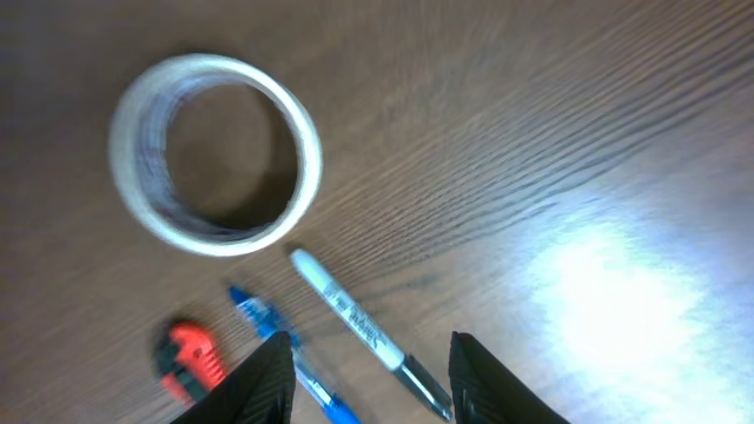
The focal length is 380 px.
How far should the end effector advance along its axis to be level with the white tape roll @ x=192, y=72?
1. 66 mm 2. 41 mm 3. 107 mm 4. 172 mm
3. 107 mm
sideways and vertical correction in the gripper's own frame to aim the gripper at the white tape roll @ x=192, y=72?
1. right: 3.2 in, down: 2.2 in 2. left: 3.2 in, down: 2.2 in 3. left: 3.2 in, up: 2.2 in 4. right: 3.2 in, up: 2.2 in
3. left: 3.2 in, up: 2.2 in
